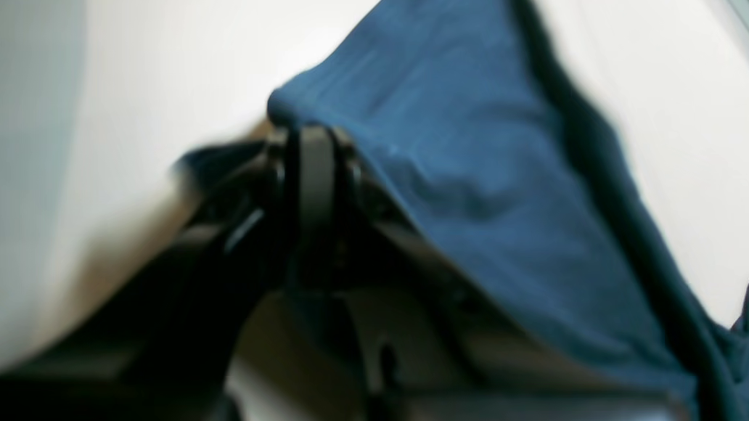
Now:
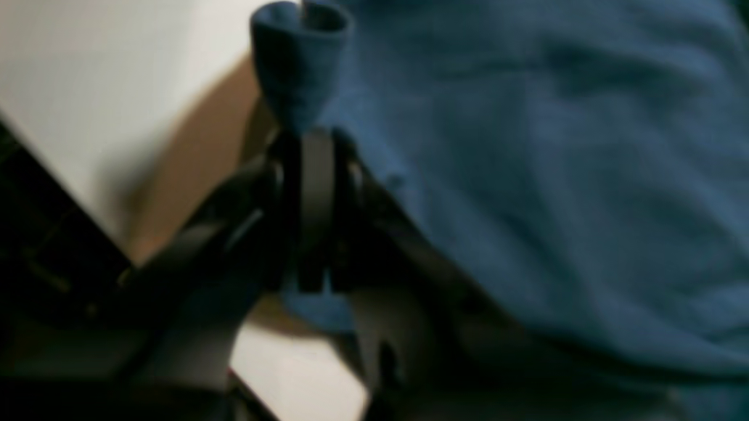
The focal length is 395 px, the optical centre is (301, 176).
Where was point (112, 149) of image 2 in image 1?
out of view
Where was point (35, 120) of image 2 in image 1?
out of view
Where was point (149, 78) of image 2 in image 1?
[28, 253]
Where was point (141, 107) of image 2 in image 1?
[22, 280]
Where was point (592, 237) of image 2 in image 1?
hidden
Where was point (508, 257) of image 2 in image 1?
[343, 360]
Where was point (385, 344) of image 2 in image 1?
on the gripper
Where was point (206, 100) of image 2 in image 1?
[80, 265]
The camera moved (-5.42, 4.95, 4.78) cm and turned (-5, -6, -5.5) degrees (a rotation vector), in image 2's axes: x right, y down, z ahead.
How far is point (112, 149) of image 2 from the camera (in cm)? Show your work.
Same point in image 1: out of view, so can't triangulate
Depth by eye ~ 15.7 cm
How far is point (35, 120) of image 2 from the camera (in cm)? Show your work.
Same point in image 1: out of view, so can't triangulate
Depth by eye ~ 15.3 cm
